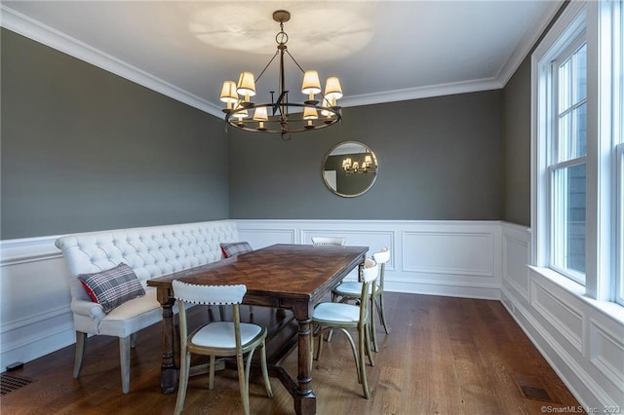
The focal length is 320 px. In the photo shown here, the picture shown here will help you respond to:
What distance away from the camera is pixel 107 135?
130 inches

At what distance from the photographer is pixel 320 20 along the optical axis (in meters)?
2.59

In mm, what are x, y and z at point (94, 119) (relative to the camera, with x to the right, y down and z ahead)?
(-2178, -882, 3156)

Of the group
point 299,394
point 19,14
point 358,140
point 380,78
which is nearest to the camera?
point 299,394

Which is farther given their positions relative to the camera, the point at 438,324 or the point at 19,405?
the point at 438,324

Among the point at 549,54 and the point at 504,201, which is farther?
the point at 504,201

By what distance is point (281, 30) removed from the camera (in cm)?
271

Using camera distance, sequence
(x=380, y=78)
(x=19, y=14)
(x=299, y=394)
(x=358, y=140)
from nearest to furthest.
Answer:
(x=299, y=394)
(x=19, y=14)
(x=380, y=78)
(x=358, y=140)

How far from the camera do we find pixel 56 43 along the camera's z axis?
9.24ft

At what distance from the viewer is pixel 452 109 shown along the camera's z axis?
4172 millimetres

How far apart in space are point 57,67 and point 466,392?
421 cm

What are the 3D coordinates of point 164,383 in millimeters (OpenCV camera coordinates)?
(-982, 1170, 2100)

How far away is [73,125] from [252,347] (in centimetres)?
273

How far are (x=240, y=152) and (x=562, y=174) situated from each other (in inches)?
168

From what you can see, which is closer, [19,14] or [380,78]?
[19,14]

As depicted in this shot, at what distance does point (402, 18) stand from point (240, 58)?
163cm

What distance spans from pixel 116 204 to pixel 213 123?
211cm

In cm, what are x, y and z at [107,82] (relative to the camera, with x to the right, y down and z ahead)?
(-213, -131, 329)

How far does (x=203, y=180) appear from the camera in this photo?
187 inches

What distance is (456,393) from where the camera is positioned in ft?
6.75

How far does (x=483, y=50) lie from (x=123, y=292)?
3.96m

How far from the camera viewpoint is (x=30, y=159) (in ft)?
8.75

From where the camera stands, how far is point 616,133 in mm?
1761
